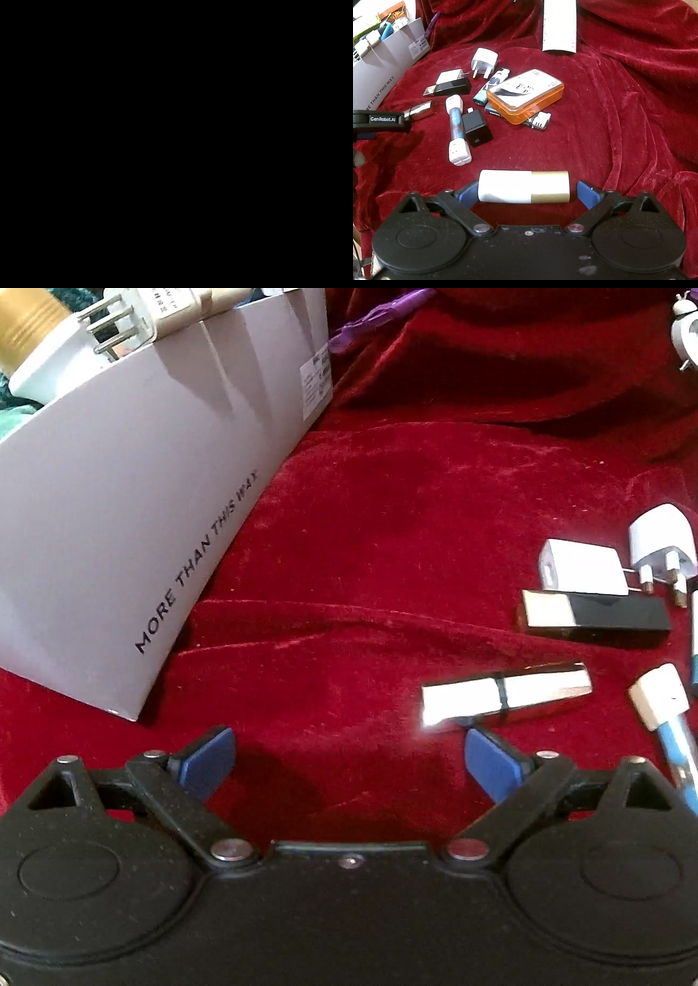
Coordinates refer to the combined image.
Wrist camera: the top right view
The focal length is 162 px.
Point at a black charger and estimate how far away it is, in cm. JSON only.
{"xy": [477, 130], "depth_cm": 15.8}
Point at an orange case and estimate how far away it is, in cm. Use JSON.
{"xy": [525, 94], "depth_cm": 16.8}
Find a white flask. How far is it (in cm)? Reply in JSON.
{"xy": [558, 25], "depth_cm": 22.7}
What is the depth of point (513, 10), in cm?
24.2
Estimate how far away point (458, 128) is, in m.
0.173
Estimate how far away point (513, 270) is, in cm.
3.7
